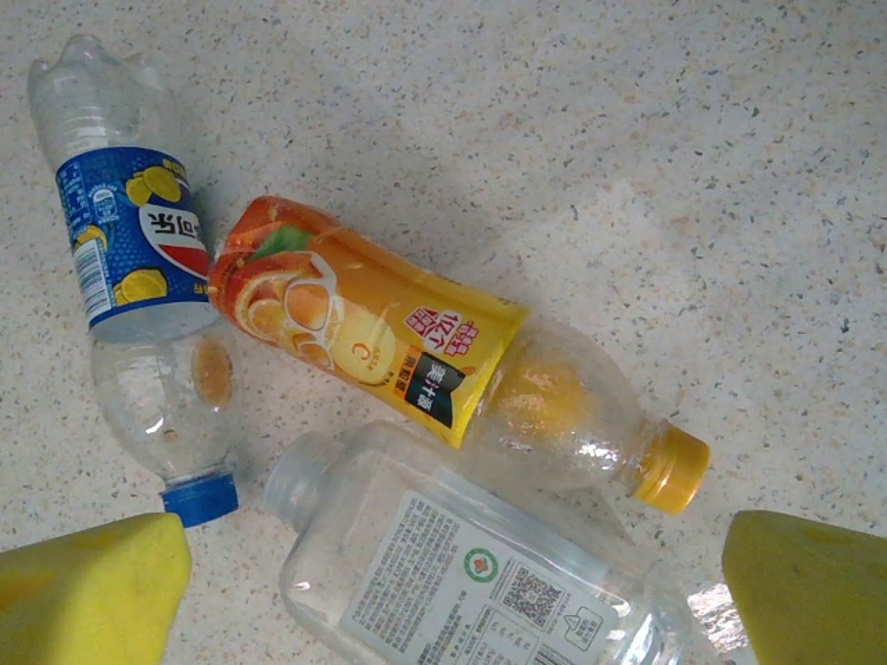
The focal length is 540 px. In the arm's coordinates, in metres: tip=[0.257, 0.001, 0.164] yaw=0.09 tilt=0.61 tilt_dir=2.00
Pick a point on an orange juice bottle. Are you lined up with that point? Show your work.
Orange juice bottle: at (516, 388)
Where the gripper would land if lowered straight down: (519, 466)
Error right in the image ≈ 0.001 m
Error up in the image ≈ 0.028 m
Image right, in the arm's axes = (cos(yaw), sin(yaw)) = (cos(0.09), sin(0.09)) = (0.996, 0.090)
Image up, in the arm's axes = (-sin(yaw), cos(yaw)) = (-0.090, 0.996)
Move = error right × image right + error up × image up = 0.001 × (0.996, 0.090) + 0.028 × (-0.090, 0.996) = (-0.002, 0.028) m
Target = tip + move = (0.257, 0.001) + (-0.002, 0.028) = (0.255, 0.029) m
Distance to move = √((-0.002)² + 0.028²) = 0.028 m
Lined up (within 0.02 m)? 0.028 ≥ 0.02, so no
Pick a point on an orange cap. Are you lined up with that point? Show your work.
Orange cap: at (675, 460)
Where the gripper would land if lowered straight down: (519, 466)
Error right in the image ≈ 0.053 m
Error up in the image ≈ 0.002 m
Image right, in the arm's axes = (cos(yaw), sin(yaw)) = (cos(0.09), sin(0.09)) = (0.996, 0.090)
Image up, in the arm's axes = (-sin(yaw), cos(yaw)) = (-0.090, 0.996)
Move = error right × image right + error up × image up = 0.053 × (0.996, 0.090) + 0.002 × (-0.090, 0.996) = (0.053, 0.007) m
Target = tip + move = (0.257, 0.001) + (0.053, 0.007) = (0.310, 0.008) m
Distance to move = √(0.053² + 0.007²) = 0.053 m
Lined up (within 0.02 m)? 0.053 ≥ 0.02, so no
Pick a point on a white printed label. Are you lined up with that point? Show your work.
White printed label: at (448, 596)
Where the gripper would land if lowered straight down: (519, 466)
Error right in the image ≈ -0.027 m
Error up in the image ≈ -0.047 m
Image right, in the arm's axes = (cos(yaw), sin(yaw)) = (cos(0.09), sin(0.09)) = (0.996, 0.090)
Image up, in the arm's axes = (-sin(yaw), cos(yaw)) = (-0.090, 0.996)
Move = error right × image right + error up × image up = -0.027 × (0.996, 0.090) + (-0.047) × (-0.090, 0.996) = (-0.023, -0.049) m
Target = tip + move = (0.257, 0.001) + (-0.023, -0.049) = (0.234, -0.048) m
Distance to move = √((-0.023)² + (-0.049)²) = 0.054 m
Lined up (within 0.02 m)? 0.054 ≥ 0.02, so no
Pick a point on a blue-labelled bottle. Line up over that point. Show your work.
Blue-labelled bottle: at (103, 111)
Where the gripper would land if lowered straight down: (519, 466)
Error right in the image ≈ -0.188 m
Error up in the image ≈ 0.158 m
Image right, in the arm's axes = (cos(yaw), sin(yaw)) = (cos(0.09), sin(0.09)) = (0.996, 0.090)
Image up, in the arm's axes = (-sin(yaw), cos(yaw)) = (-0.090, 0.996)
Move = error right × image right + error up × image up = -0.188 × (0.996, 0.090) + 0.158 × (-0.090, 0.996) = (-0.201, 0.140) m
Target = tip + move = (0.257, 0.001) + (-0.201, 0.140) = (0.056, 0.141) m
Distance to move = √((-0.201)² + 0.140²) = 0.245 m
Lined up before the move (within 0.02 m)? 0.245 ≥ 0.02, so no
